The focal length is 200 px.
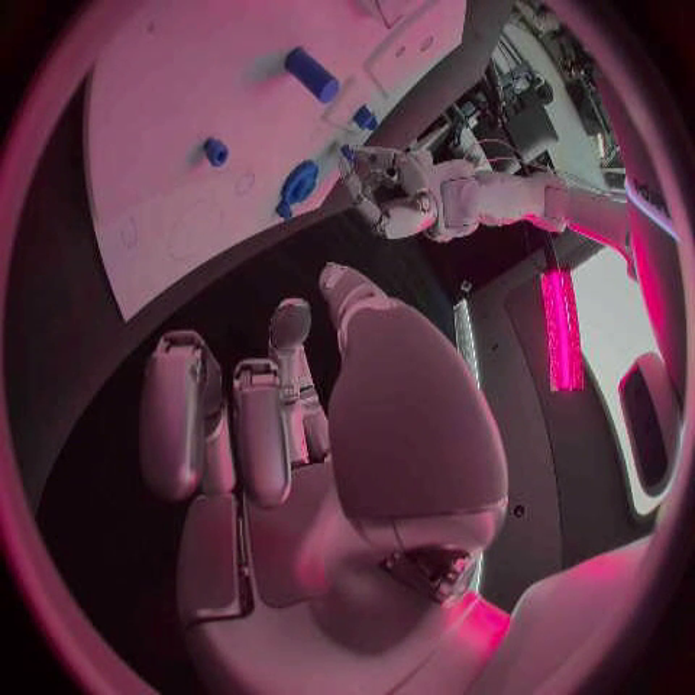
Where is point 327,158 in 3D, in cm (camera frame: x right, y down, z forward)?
(-2.4, -23.3, 25.0)

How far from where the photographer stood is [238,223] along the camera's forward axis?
20.2 centimetres

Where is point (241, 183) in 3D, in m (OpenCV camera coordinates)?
(-0.101, -0.130, 0.153)

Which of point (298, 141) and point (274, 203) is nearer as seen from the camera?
point (298, 141)

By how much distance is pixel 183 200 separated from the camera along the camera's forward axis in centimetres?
10.7

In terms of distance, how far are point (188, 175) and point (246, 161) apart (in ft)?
0.195

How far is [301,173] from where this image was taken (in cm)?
21.4

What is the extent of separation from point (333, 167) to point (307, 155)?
0.104 metres

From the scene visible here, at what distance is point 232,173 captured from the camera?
0.133 m

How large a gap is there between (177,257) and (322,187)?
0.914ft

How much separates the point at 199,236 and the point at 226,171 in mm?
64

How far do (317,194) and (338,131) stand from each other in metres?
0.142

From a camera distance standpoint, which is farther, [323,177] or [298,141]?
[323,177]

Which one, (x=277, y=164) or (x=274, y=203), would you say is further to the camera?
(x=274, y=203)

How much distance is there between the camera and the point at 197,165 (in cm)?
9.6

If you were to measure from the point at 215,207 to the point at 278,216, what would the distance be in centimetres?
14.7

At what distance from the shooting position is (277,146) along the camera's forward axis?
152 millimetres

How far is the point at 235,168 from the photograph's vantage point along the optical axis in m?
0.132

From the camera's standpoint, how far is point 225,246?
214 millimetres

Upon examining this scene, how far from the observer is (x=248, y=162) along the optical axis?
0.139 metres

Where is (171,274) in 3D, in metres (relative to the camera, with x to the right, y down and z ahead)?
(-0.181, -0.061, 0.154)
